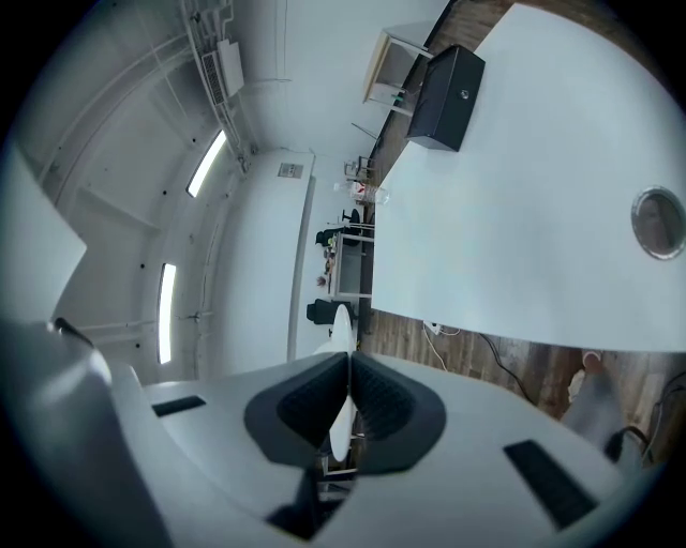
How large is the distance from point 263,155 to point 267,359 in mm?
4331

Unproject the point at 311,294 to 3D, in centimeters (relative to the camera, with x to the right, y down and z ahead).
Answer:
(-68.0, 40.0, 294.7)

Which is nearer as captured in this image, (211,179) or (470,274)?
(470,274)

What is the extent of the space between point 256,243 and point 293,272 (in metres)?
0.898

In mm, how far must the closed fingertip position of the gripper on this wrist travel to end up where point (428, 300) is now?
290

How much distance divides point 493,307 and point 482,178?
21.1 cm

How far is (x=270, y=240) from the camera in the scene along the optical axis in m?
2.843

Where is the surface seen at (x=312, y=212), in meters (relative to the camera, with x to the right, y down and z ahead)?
(-0.726, -1.243, 3.150)

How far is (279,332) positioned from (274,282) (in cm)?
90.8

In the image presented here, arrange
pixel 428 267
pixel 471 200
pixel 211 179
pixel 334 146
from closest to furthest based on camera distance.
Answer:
pixel 471 200 → pixel 428 267 → pixel 211 179 → pixel 334 146

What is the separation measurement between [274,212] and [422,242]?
3.219 meters

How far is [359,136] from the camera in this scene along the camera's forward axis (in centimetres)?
278.5

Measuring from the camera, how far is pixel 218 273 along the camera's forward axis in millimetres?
2553

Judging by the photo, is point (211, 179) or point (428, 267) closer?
point (428, 267)

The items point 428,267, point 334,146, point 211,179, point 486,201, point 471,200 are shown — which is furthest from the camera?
point 334,146

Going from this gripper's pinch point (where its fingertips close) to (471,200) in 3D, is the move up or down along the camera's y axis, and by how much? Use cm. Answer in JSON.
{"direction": "up", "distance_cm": 18.2}

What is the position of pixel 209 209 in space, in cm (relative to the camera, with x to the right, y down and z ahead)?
(-250.2, -116.1, 229.5)

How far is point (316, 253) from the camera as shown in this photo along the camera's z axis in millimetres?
3067

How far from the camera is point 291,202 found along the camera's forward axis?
118.57 inches

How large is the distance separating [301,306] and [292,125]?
11.933ft

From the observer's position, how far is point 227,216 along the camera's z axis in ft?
8.883

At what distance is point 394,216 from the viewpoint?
1.774ft

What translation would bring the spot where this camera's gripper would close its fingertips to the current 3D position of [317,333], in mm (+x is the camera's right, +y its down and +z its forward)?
(-554, 1062, 2770)

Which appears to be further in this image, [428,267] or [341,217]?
[341,217]

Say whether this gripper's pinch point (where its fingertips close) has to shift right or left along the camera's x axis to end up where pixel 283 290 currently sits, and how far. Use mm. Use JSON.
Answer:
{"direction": "left", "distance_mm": 1150}

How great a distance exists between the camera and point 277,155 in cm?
307.2

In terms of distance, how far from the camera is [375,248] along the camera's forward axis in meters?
0.708
